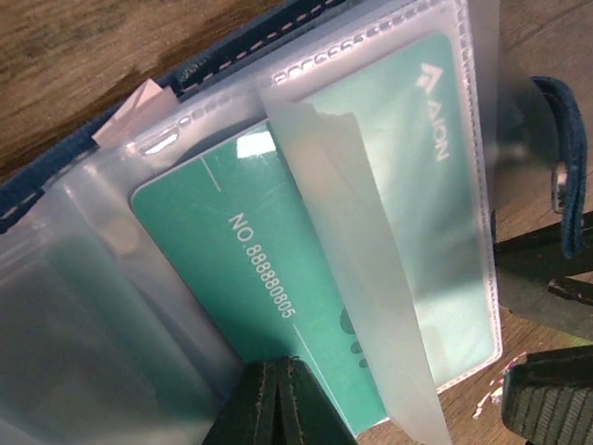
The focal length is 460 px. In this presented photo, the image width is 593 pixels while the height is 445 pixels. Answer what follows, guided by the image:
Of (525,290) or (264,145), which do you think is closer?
(264,145)

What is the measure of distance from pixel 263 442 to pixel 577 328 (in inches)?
3.40

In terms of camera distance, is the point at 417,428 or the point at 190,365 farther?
the point at 417,428

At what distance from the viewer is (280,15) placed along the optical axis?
0.229 ft

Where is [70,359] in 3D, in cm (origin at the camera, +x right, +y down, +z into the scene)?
(-3.7, 2.2, 7.2)

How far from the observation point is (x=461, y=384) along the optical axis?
15.9 cm

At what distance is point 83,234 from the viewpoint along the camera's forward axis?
0.208 feet

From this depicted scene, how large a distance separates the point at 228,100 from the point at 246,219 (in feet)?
0.060

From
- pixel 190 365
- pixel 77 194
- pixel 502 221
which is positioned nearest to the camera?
pixel 77 194

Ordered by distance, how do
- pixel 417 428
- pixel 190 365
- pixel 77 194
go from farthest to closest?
pixel 417 428
pixel 190 365
pixel 77 194

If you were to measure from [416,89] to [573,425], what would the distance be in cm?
6.0

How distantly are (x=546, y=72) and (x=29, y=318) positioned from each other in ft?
0.426

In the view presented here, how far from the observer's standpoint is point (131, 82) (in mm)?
63

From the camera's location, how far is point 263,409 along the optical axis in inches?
2.77

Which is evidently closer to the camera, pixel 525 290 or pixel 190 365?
pixel 190 365

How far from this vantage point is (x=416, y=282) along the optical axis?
0.088 metres

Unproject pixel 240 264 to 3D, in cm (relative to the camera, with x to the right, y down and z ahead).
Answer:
(-0.9, 0.7, 7.4)

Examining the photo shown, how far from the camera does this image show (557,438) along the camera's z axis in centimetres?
7.9

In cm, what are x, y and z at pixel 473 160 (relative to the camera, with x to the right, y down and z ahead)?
(3.1, -1.1, 8.2)

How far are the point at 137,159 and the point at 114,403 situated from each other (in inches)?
1.84

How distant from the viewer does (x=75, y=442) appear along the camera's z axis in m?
0.080

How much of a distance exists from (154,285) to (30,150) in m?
0.027

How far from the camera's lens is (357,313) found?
0.282ft
